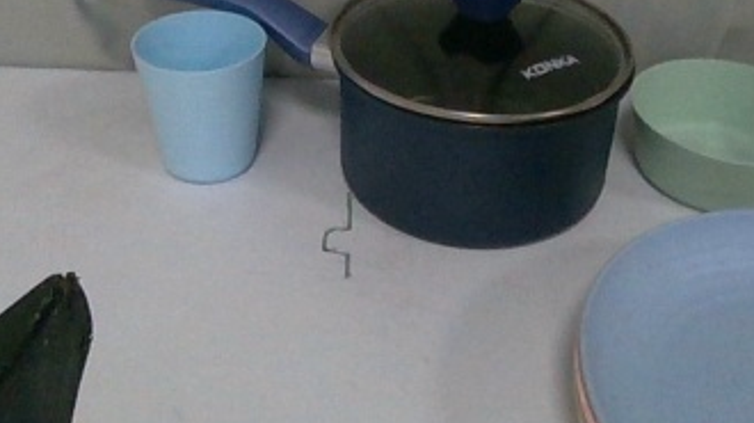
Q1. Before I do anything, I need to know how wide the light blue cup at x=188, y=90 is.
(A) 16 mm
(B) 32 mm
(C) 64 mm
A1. C

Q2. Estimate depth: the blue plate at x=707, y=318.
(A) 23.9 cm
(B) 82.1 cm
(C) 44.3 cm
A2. C

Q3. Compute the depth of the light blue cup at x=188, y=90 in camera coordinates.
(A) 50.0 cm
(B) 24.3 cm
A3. A

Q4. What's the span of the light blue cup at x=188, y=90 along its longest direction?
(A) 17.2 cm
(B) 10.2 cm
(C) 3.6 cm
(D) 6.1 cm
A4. B

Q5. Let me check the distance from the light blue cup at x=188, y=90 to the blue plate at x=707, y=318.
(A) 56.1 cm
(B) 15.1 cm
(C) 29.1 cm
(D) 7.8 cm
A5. C

